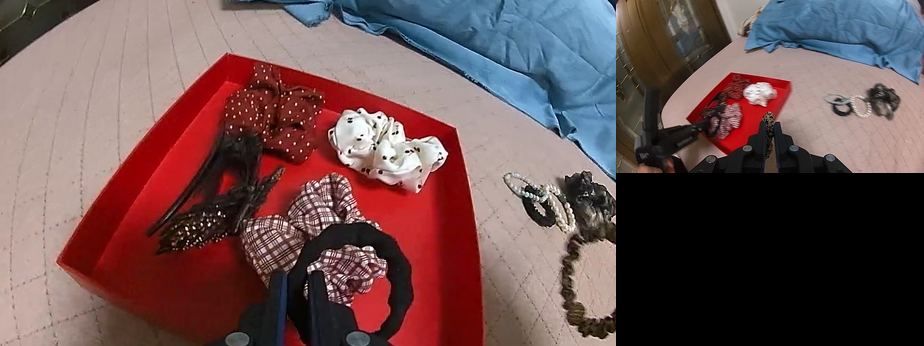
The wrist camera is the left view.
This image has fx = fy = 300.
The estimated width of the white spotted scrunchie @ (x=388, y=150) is 8.2 cm.
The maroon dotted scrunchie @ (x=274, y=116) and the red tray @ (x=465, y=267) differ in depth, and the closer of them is the red tray.
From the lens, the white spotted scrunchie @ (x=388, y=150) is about 20.9 cm away.
